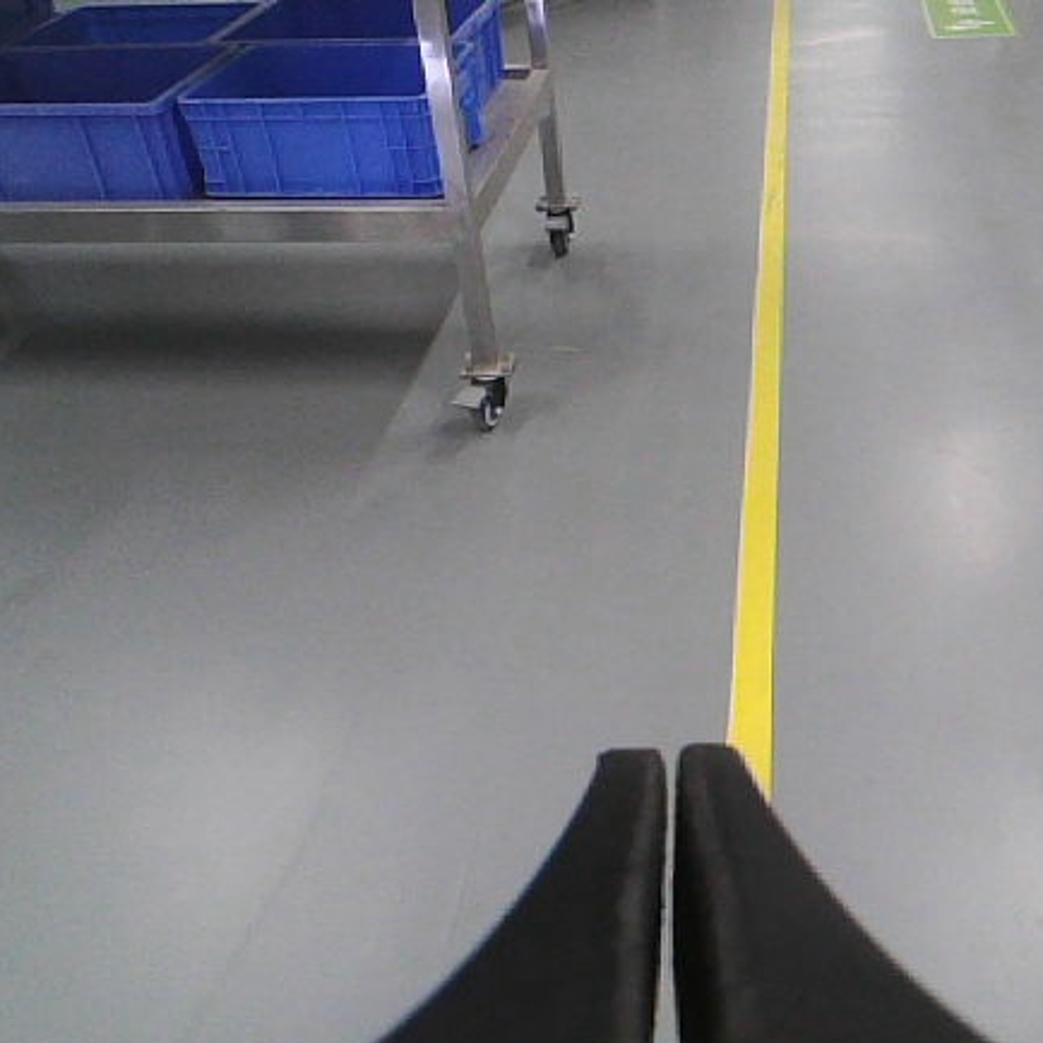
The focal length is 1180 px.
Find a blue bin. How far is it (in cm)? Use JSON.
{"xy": [296, 118], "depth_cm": 190.4}
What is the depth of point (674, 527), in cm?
185.1
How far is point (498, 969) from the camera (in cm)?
7.9
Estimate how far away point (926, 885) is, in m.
1.305
